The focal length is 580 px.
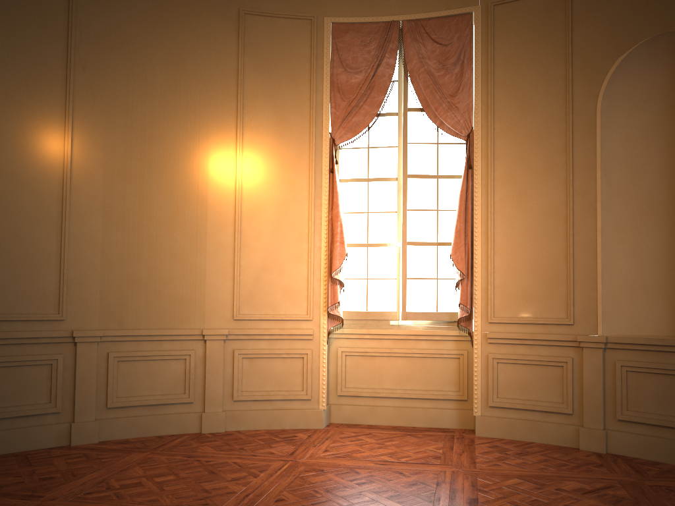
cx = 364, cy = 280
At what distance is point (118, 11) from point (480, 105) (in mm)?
3152

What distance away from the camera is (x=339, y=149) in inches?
220

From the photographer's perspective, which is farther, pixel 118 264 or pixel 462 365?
pixel 462 365

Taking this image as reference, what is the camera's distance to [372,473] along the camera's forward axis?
3853 millimetres

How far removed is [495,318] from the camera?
16.3ft

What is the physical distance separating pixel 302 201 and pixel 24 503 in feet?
10.3

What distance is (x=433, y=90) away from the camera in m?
5.27

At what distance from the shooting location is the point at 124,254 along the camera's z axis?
190 inches

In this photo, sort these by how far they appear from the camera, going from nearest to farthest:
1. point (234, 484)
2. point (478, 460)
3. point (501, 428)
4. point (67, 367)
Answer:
1. point (234, 484)
2. point (478, 460)
3. point (67, 367)
4. point (501, 428)

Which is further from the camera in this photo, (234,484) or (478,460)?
(478,460)

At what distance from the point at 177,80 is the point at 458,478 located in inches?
156

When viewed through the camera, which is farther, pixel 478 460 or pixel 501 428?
pixel 501 428

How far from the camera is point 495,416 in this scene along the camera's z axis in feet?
16.3

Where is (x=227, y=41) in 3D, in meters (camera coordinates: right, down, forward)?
(-1.23, -2.14, 5.25)

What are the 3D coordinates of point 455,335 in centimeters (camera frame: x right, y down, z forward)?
(82, 50, 530)

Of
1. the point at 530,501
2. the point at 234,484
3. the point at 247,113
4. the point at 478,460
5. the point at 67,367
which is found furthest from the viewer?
the point at 247,113

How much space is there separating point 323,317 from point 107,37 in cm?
296

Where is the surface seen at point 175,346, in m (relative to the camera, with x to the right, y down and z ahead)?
(-1.62, 0.57, 4.99)

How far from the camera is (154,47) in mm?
5009

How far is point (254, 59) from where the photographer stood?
5.31 meters

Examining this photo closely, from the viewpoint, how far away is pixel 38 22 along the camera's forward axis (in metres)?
4.50

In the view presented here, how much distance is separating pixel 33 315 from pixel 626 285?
462cm

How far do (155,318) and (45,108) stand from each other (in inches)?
72.6
